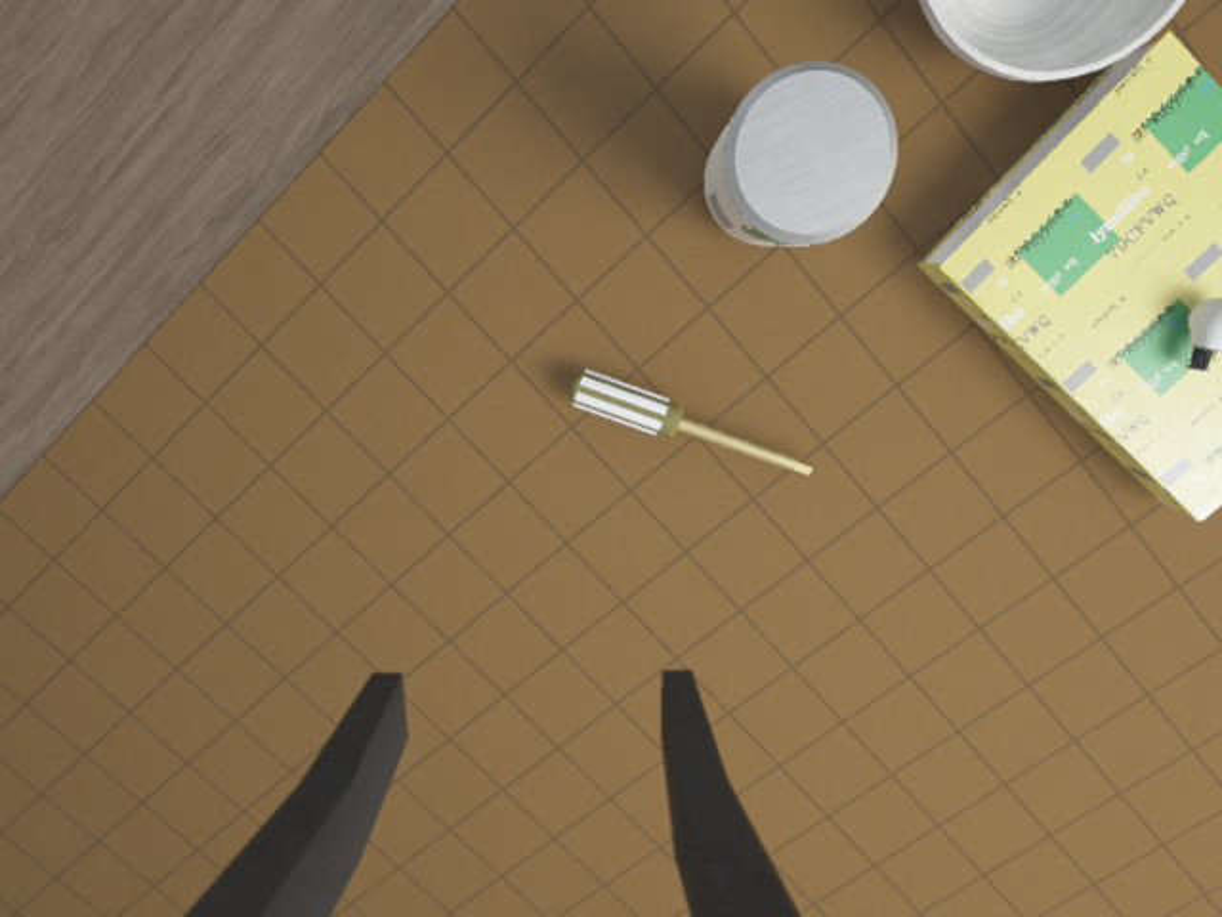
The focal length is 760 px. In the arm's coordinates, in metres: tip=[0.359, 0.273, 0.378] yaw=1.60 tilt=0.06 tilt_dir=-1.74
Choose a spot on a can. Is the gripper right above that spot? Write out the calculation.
Can: pixel (802, 157)
Spot straight below the gripper: (615, 389)
Offset right in the image ≈ 0.076 m
Offset up in the image ≈ 0.108 m
Image right, in the arm's axes = (cos(yaw), sin(yaw)) = (cos(1.60), sin(1.60)) = (-0.029, 1.000)
Image up, in the arm's axes = (-sin(yaw), cos(yaw)) = (-1.000, -0.029)
Move = offset right × image right + offset up × image up = 0.076 × (-0.029, 1.000) + 0.108 × (-1.000, -0.029) = (-0.110, 0.073) m
Target = tip + move = (0.359, 0.273) + (-0.110, 0.073) = (0.249, 0.346) m
Length of the move = √((-0.110)² + 0.073²) = 0.132 m
Lined up (within 0.02 m)? 0.132 ≥ 0.02, so no
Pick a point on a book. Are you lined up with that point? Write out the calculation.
Book: pixel (1112, 268)
Spot straight below the gripper: (615, 389)
Offset right in the image ≈ 0.247 m
Offset up in the image ≈ 0.064 m
Image right, in the arm's axes = (cos(yaw), sin(yaw)) = (cos(1.60), sin(1.60)) = (-0.029, 1.000)
Image up, in the arm's axes = (-sin(yaw), cos(yaw)) = (-1.000, -0.029)
Move = offset right × image right + offset up × image up = 0.247 × (-0.029, 1.000) + 0.064 × (-1.000, -0.029) = (-0.071, 0.245) m
Target = tip + move = (0.359, 0.273) + (-0.071, 0.245) = (0.288, 0.518) m
Length of the move = √((-0.071)² + 0.245²) = 0.255 m
Lined up (within 0.02 m)? 0.255 ≥ 0.02, so no
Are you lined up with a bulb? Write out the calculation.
Bulb: pixel (1205, 335)
Spot straight below the gripper: (615, 389)
Offset right in the image ≈ 0.287 m
Offset up in the image ≈ 0.034 m
Image right, in the arm's axes = (cos(yaw), sin(yaw)) = (cos(1.60), sin(1.60)) = (-0.029, 1.000)
Image up, in the arm's axes = (-sin(yaw), cos(yaw)) = (-1.000, -0.029)
Move = offset right × image right + offset up × image up = 0.287 × (-0.029, 1.000) + 0.034 × (-1.000, -0.029) = (-0.042, 0.286) m
Target = tip + move = (0.359, 0.273) + (-0.042, 0.286) = (0.317, 0.559) m
Length of the move = √((-0.042)² + 0.286²) = 0.289 m
Lined up (within 0.02 m)? 0.289 ≥ 0.02, so no
